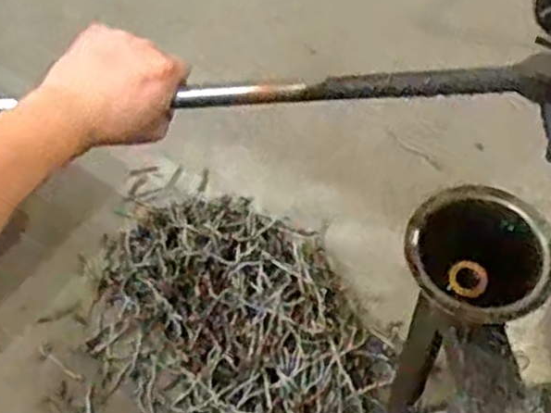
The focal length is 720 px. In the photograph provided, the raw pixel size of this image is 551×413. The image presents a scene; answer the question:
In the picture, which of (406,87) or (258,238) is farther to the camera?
(258,238)

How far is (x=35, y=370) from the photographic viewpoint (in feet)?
4.61

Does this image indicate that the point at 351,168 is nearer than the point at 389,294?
No

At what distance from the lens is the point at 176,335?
143.5 cm

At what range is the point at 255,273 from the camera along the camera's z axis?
136.5 cm

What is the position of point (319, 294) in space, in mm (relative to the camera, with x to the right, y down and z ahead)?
(85, 169, 1356)

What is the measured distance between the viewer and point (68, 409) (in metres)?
1.38

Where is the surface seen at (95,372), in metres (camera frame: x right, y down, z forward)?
(-0.344, 0.323, 1.408)

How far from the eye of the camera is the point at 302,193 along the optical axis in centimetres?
175.4

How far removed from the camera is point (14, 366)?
4.635 ft

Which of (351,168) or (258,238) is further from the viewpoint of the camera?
(351,168)

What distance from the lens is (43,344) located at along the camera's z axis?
1462 mm

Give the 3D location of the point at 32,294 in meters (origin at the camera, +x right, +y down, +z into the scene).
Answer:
(-0.475, 0.176, 1.452)

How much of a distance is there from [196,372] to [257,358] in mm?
143

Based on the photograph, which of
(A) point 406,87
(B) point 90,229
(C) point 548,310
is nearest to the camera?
(A) point 406,87

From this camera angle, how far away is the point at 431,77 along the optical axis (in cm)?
52.7

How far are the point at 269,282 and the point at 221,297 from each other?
0.305ft

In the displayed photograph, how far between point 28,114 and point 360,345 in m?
0.97

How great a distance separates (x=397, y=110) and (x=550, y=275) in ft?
3.67

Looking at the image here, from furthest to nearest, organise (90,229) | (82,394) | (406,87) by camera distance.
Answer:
(90,229)
(82,394)
(406,87)

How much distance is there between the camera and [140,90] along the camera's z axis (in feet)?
1.70

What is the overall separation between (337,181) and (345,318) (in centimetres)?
45.4

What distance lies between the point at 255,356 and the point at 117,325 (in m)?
0.31
